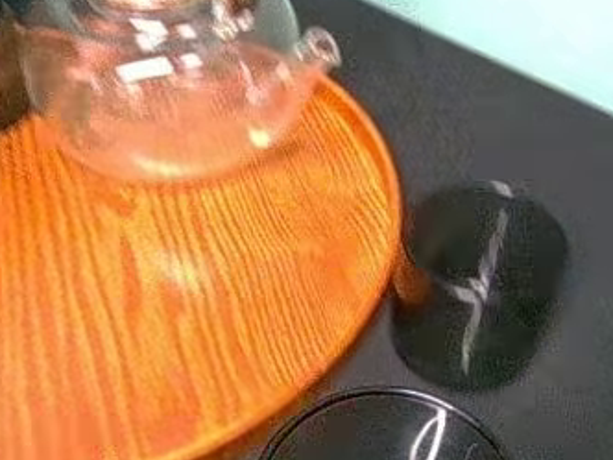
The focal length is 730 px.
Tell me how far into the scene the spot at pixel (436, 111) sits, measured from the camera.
I'd estimate 0.439 m.
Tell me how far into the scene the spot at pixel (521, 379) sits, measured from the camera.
I'd estimate 0.294 m.
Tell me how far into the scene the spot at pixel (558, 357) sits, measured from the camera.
I'd estimate 0.301 m.
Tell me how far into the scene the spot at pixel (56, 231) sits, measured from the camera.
I'd estimate 0.364 m.
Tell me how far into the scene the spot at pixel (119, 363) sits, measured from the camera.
I'd estimate 0.302 m.
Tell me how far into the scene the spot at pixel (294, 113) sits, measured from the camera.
I'd estimate 0.361 m.
